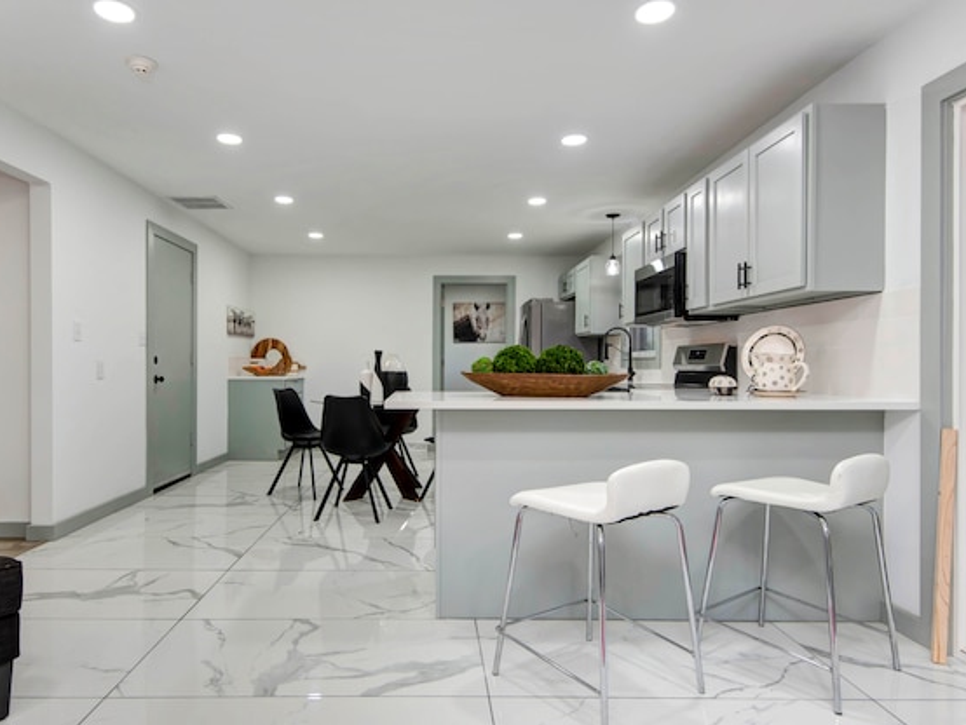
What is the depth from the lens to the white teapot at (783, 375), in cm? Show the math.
Edge pixels: (749, 373), (809, 373)
Actual size across the view ≈ 25.7 cm
Apparent size = 809 - 749 = 60 px
Focal length ≈ 610 px
Distance from the camera = focal length * actual size / apparent size = 610 * 25.7 / 60 = 261.3 cm
